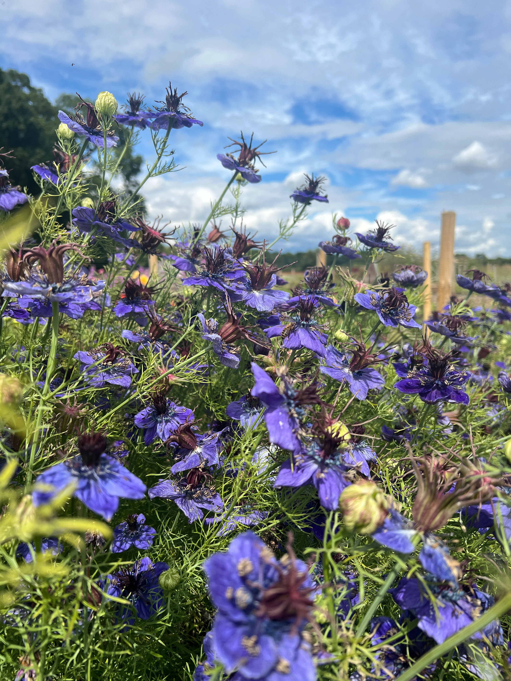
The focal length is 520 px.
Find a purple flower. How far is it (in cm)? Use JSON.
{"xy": [90, 478], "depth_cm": 22.4}
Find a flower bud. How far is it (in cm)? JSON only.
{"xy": [364, 506], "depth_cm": 21.3}
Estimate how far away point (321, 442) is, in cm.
25.9
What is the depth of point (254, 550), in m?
0.199
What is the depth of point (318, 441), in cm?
26.3
